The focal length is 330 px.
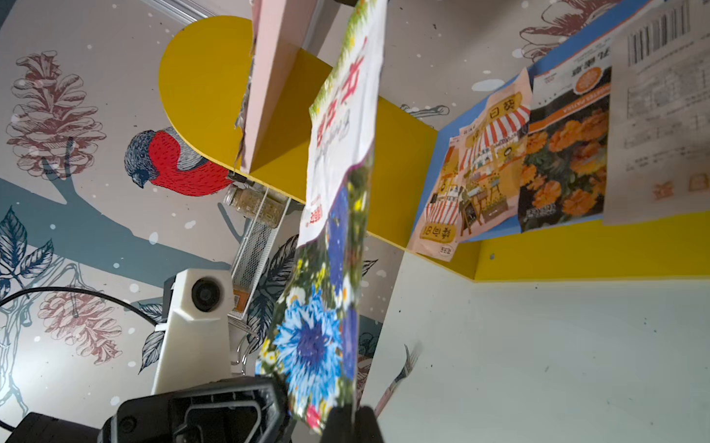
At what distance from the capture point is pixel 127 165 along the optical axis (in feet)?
2.277

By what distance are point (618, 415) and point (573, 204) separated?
0.204 meters

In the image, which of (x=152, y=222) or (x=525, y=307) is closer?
(x=525, y=307)

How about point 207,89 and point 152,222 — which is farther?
point 152,222

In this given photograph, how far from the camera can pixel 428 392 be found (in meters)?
0.554

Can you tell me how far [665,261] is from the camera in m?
0.321

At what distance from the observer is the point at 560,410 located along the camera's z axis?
357mm

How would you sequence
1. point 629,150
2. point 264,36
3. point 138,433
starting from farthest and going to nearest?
1. point 629,150
2. point 264,36
3. point 138,433

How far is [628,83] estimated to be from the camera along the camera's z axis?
0.261 meters

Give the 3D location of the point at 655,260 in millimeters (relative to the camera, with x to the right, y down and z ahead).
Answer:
(295, 36, 330)

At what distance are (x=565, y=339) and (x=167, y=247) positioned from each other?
0.734 meters

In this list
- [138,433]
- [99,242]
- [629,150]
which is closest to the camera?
[138,433]

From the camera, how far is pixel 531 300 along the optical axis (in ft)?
1.460

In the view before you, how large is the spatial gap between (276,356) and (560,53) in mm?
390

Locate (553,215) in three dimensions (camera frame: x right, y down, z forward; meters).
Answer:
(0.165, -0.004, 0.279)

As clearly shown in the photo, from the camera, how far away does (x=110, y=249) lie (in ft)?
2.196

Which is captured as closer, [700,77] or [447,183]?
[700,77]

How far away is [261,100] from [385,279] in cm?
66.8

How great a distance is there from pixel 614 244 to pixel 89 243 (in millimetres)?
879

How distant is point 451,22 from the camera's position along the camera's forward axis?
1.955 feet

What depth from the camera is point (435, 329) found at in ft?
1.970

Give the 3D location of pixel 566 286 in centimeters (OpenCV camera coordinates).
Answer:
(25.9, 7.5, 40.7)

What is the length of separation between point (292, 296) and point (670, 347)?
34.9 centimetres
